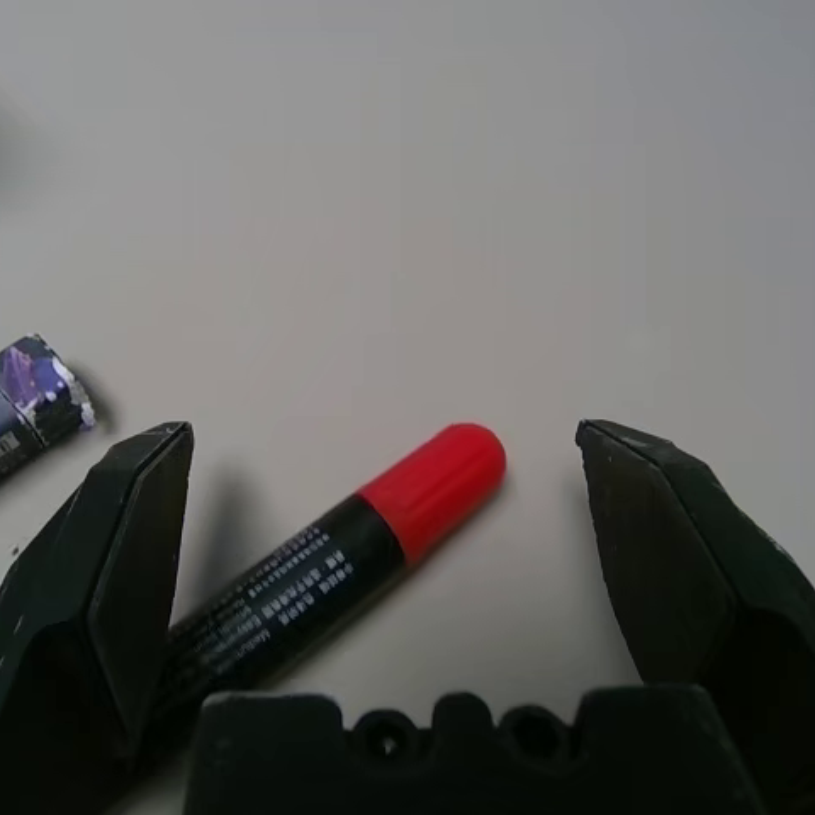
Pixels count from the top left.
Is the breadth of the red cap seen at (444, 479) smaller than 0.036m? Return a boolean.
True

